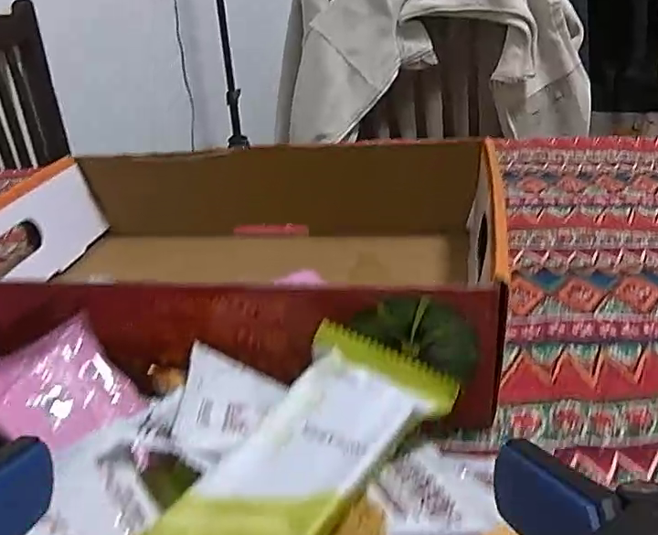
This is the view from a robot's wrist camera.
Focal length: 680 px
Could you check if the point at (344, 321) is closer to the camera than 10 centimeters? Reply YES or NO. NO
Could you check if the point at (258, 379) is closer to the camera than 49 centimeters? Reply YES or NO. YES
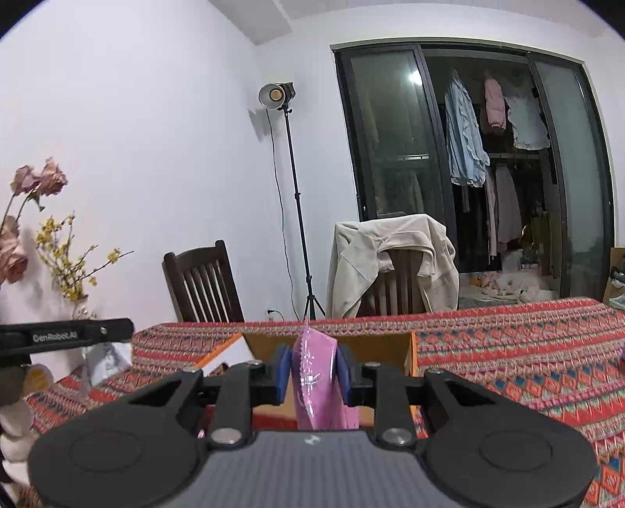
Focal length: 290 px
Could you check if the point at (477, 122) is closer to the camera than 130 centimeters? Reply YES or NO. NO
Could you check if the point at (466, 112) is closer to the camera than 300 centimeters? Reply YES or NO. YES
